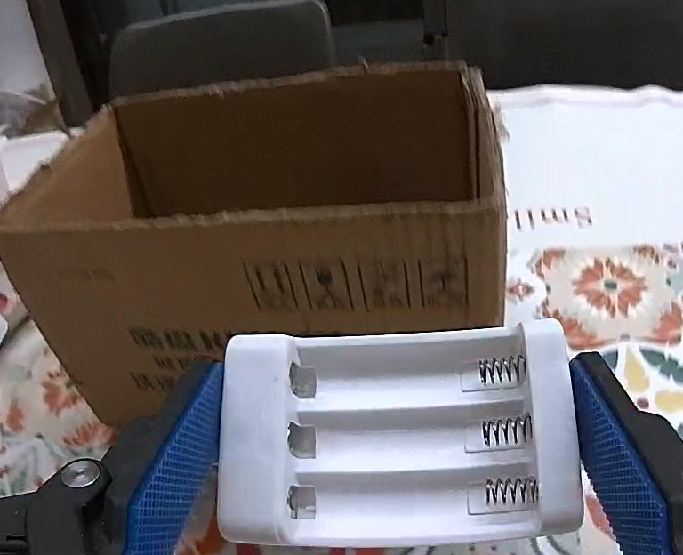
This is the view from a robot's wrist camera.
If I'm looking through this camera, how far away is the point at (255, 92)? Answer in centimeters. 30.7
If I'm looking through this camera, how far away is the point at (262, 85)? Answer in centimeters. 30.3
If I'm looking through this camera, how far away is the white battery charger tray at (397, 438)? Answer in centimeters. 11.0
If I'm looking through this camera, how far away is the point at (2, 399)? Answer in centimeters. 34.8
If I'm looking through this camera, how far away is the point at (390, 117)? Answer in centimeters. 30.5
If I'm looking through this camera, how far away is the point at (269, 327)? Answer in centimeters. 22.1
